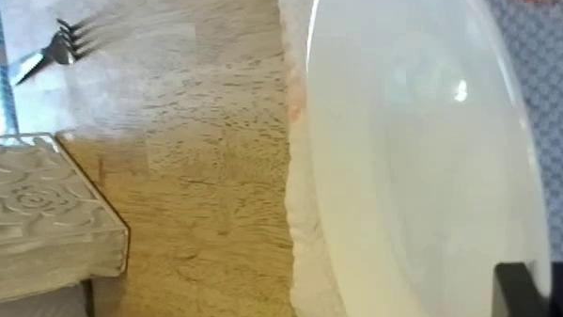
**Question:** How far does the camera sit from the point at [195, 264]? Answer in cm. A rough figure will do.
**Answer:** approx. 45 centimetres

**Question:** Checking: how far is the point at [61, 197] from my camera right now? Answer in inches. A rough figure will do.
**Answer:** approx. 22 inches

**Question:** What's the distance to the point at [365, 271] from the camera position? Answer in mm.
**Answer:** approx. 224 millimetres

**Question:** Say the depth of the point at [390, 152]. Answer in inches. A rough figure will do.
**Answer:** approx. 8 inches

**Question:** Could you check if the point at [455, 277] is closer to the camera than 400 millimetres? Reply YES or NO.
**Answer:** YES

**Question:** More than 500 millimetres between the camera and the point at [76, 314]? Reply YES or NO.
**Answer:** YES

